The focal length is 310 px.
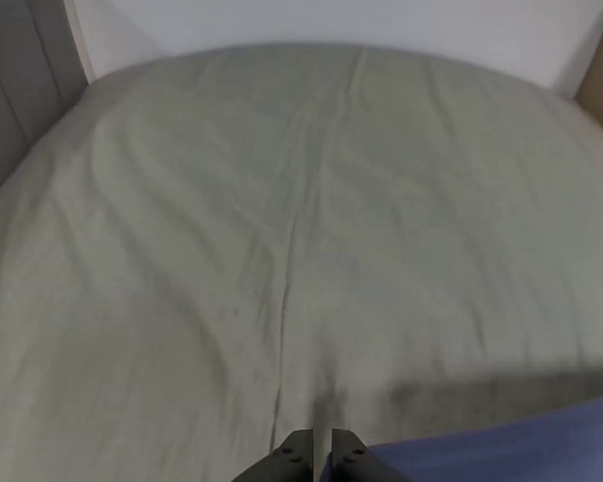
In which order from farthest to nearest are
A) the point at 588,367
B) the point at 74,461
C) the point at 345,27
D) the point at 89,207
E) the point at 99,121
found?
the point at 345,27, the point at 99,121, the point at 89,207, the point at 588,367, the point at 74,461

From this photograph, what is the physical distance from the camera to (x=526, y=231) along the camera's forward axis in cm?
28.0

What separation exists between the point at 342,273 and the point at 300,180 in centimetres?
12.0

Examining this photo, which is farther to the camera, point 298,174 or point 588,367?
point 298,174

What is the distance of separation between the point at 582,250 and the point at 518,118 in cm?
33.9

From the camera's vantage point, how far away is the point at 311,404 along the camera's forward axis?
178 mm

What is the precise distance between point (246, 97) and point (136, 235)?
0.293 metres

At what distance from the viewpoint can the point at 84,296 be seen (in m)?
0.234

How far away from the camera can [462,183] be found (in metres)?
0.326

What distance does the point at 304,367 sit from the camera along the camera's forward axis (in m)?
0.195

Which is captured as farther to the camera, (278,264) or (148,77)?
(148,77)

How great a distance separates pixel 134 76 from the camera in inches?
24.73

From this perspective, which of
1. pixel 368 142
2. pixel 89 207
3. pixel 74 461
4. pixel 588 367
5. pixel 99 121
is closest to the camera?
pixel 74 461

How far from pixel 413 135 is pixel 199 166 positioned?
27.0cm

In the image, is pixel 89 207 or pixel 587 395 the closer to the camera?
pixel 587 395

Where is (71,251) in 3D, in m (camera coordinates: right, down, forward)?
(-0.237, 0.000, 0.268)

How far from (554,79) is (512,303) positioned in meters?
0.999

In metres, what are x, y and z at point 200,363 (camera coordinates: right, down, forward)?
(-0.071, 0.082, 0.197)

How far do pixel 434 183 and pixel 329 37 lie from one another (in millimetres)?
618

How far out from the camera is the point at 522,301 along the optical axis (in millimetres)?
225

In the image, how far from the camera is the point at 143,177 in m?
0.334

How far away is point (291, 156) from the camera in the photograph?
34.6 cm

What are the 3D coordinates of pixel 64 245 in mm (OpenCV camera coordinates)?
(-251, -7, 274)
